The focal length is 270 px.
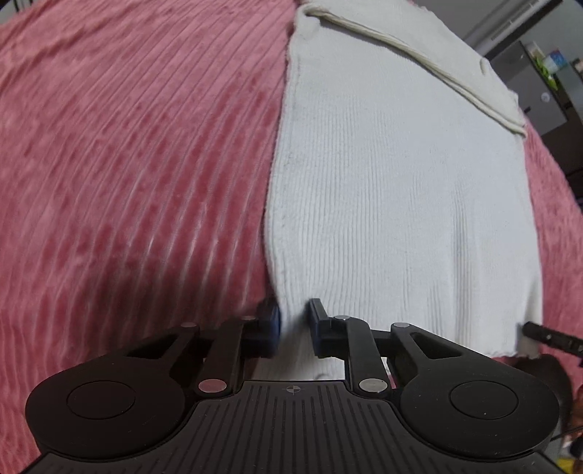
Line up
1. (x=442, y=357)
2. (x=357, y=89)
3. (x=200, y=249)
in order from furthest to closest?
(x=357, y=89), (x=200, y=249), (x=442, y=357)

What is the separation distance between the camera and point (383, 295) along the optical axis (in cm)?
17.6

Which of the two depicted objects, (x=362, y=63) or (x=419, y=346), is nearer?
(x=419, y=346)

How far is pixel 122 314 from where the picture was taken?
5.29 inches

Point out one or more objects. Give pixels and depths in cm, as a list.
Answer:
- white ribbed garment (394, 175): 19.8 cm
- pink blanket (127, 164): 15.1 cm

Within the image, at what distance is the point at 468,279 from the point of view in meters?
0.203

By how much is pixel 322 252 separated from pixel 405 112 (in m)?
0.160

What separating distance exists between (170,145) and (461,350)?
190mm

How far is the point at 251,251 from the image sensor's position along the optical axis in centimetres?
16.2

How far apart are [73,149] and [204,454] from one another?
0.200 m

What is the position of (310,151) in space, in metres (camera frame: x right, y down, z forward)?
(0.014, -0.062, 0.181)

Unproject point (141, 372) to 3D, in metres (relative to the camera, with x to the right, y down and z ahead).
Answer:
(-0.041, 0.036, 0.062)

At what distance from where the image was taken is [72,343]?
120 mm

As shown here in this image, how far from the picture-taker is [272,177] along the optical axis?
0.172 metres

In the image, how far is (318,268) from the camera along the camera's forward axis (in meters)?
0.167

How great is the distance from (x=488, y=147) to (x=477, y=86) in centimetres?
13.0

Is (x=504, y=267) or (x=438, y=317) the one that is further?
(x=504, y=267)

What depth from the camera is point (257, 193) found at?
17.0cm
